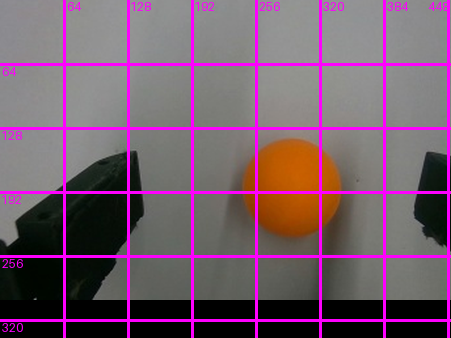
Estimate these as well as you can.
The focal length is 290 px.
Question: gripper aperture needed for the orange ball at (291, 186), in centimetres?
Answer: 3.9 cm

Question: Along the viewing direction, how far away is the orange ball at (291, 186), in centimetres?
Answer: 10.6 cm

